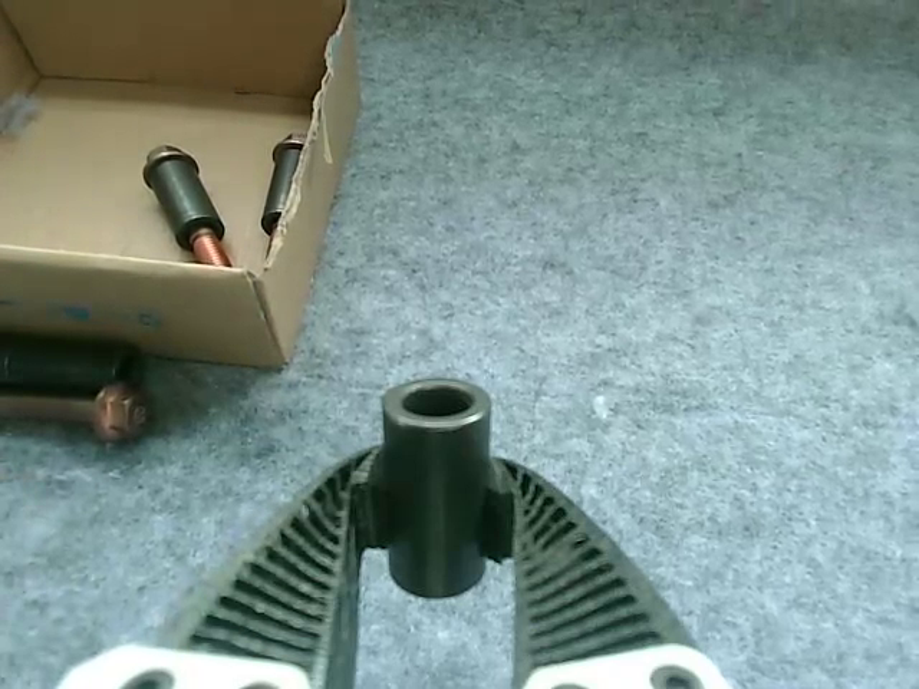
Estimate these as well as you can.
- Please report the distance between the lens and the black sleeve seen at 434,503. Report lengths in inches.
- Around 4.0 inches
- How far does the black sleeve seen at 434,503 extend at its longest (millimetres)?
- Around 38 millimetres
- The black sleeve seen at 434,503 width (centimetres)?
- Around 1.9 centimetres
